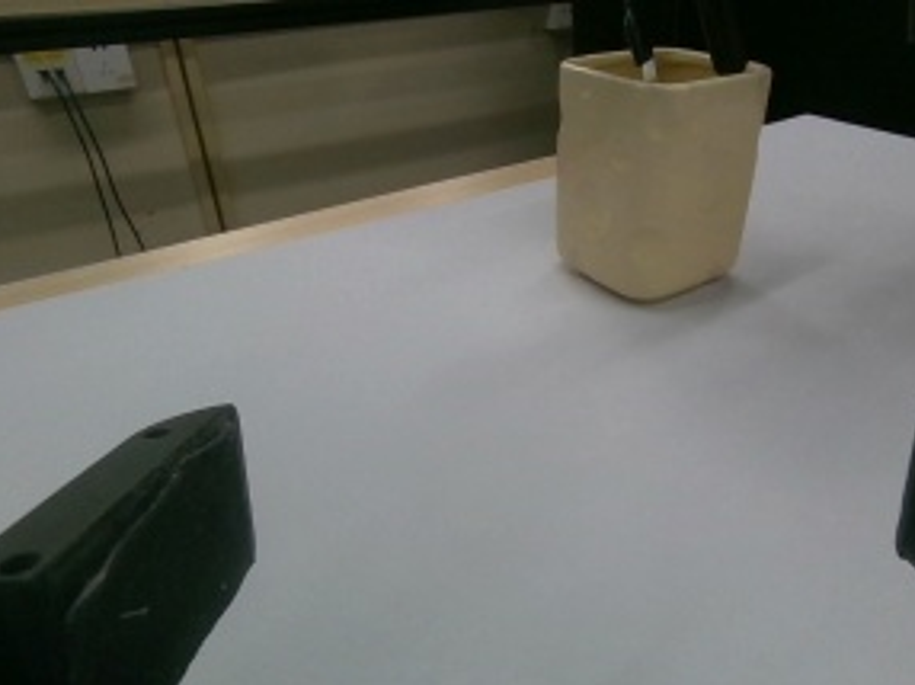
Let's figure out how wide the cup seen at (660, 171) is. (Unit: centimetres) about 9.8 centimetres
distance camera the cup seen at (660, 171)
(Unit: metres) about 0.316 metres
